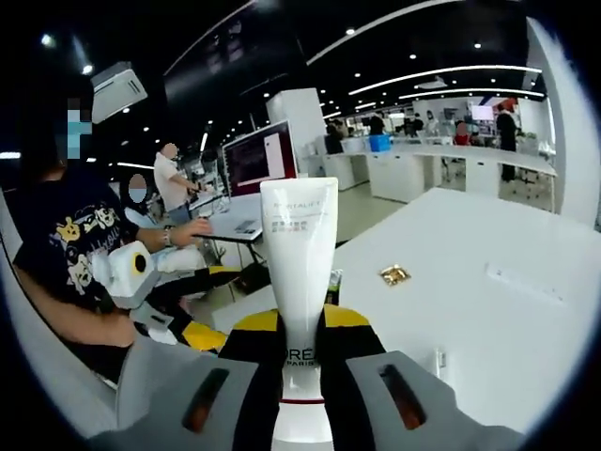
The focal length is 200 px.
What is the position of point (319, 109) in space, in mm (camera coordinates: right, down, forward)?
(434, -2826, 4385)

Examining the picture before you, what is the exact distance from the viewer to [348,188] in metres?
3.885

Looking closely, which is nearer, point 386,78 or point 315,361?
point 315,361

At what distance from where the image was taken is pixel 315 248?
93 mm

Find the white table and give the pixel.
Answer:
(470, 310)

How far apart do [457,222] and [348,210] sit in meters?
2.355

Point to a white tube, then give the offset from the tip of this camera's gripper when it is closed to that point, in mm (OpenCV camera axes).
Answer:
(299, 282), offset (-13, -27, -35)

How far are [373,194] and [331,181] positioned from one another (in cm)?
330.3

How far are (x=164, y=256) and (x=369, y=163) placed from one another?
2964 mm

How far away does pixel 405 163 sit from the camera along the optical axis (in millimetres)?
2401

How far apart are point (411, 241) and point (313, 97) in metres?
4.891

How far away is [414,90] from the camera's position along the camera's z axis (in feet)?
13.740

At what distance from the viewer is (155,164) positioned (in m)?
1.711

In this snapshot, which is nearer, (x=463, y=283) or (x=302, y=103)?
(x=463, y=283)

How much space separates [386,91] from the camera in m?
4.671

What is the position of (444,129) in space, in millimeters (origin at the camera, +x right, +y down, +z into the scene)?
(3793, -2493, 3858)

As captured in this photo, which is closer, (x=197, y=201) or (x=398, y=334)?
(x=398, y=334)

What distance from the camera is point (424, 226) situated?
2.009 ft

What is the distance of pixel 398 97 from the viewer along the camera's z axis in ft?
15.105
